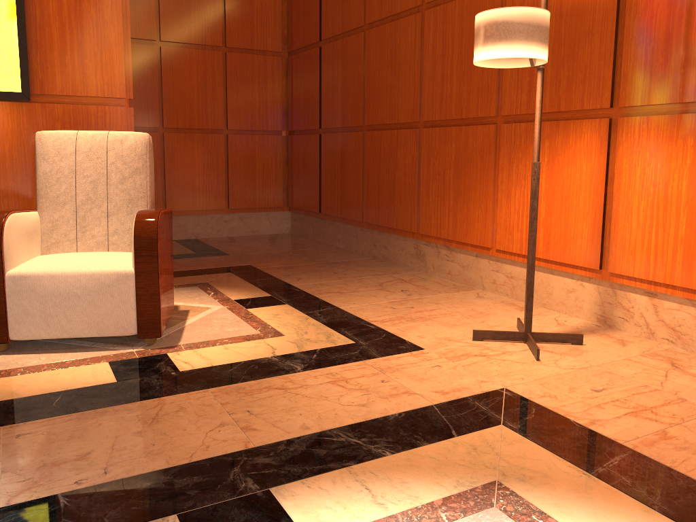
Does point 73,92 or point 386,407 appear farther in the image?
point 73,92

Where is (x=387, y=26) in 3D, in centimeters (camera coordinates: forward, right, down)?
(458, 30, -160)

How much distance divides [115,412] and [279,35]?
493 cm

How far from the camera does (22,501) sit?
150cm

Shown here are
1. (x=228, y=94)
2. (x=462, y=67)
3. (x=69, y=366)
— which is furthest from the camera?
(x=228, y=94)

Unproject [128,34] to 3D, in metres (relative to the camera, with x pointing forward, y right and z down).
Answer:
(3.51, -1.28, -1.18)

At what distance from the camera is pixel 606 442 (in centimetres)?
183

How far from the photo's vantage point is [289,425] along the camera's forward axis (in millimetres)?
1922

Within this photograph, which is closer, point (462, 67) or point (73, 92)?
point (73, 92)

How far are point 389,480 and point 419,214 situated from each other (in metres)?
2.90

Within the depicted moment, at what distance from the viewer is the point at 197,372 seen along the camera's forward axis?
238 centimetres

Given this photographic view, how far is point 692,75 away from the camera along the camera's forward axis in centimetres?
255

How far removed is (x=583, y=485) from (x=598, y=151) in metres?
1.88

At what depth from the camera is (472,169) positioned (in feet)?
12.5

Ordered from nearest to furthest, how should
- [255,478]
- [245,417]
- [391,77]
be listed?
[255,478], [245,417], [391,77]

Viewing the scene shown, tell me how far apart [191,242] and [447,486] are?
4.64 m

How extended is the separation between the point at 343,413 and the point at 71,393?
991 mm

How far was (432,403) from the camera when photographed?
6.92 ft

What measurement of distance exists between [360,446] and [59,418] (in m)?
0.99

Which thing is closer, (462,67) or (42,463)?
(42,463)

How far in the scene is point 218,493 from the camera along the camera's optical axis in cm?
154

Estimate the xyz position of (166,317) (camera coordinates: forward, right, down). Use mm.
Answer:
(2849, -860, 382)

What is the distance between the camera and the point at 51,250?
2932 mm
